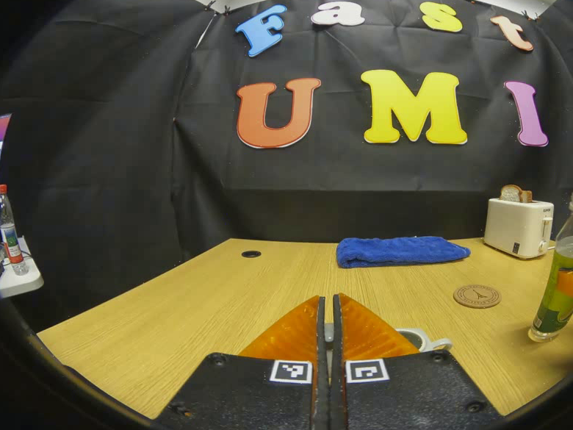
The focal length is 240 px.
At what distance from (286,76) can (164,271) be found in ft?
2.924

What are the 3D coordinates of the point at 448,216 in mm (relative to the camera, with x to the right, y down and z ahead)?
(475, 13, 575)

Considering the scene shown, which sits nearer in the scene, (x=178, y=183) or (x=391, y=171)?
(x=391, y=171)

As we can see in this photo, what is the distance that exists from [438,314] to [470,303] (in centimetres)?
5.8

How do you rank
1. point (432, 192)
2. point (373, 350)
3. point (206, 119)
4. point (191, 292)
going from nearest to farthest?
1. point (373, 350)
2. point (191, 292)
3. point (432, 192)
4. point (206, 119)

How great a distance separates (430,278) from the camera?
1.245 feet

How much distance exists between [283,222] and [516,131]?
86.0 cm

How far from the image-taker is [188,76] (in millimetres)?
737

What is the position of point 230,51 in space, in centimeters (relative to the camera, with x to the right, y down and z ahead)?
(-27.4, -75.2, 73.0)

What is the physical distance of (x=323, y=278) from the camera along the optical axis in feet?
1.461

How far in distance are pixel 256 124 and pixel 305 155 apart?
21.6cm

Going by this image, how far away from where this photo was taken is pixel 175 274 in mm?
448

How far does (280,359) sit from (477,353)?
0.788ft

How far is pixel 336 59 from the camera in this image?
24.56 inches

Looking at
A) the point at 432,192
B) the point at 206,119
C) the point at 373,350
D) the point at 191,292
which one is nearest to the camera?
the point at 373,350

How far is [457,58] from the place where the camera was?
47.5 centimetres

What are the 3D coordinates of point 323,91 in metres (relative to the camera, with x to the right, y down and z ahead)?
(0.105, -0.448, 0.650)

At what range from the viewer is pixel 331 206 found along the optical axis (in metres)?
0.674

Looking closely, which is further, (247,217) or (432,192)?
(247,217)

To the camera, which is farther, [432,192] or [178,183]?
[178,183]

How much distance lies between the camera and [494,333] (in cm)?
16.5

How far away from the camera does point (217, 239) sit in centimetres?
82.0

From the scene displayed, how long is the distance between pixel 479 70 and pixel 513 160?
38.8 cm
